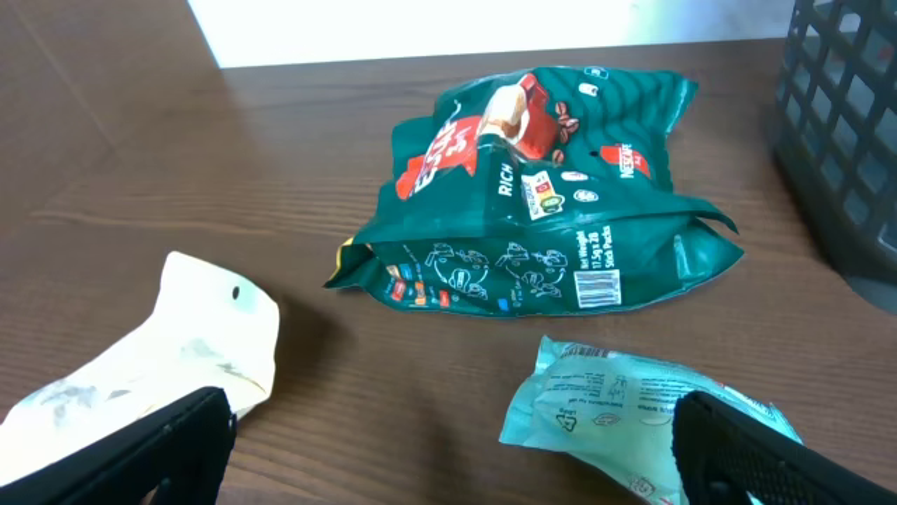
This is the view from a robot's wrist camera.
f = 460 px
(1) tcp to the packet seen at x=530, y=223 along the approach axis, how far
Measure in cm. Answer in a sentence.
Solution: That'd be 14 centimetres.
(2) what's the side-to-side gap from the fingers to the packet seen at x=530, y=223
Measure in cm. Answer in a sentence.
Solution: That's 4 centimetres to the right.
